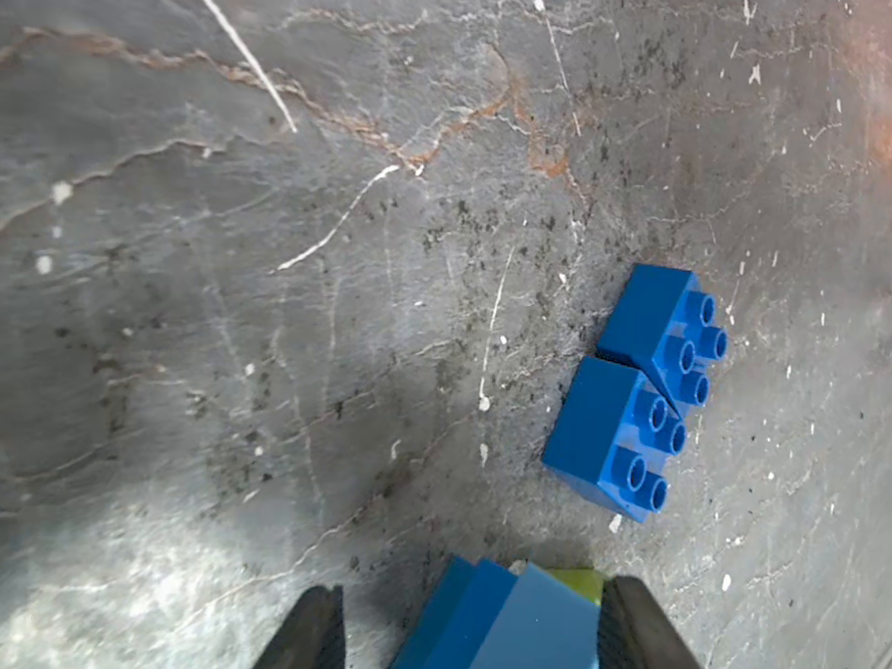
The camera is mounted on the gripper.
[INFO] the blue brick @ column 617, row 434 physical width (cm): 3.5
[INFO] the blue brick @ column 617, row 434/the thin white scratch @ column 317, row 246 farther from lens: blue brick
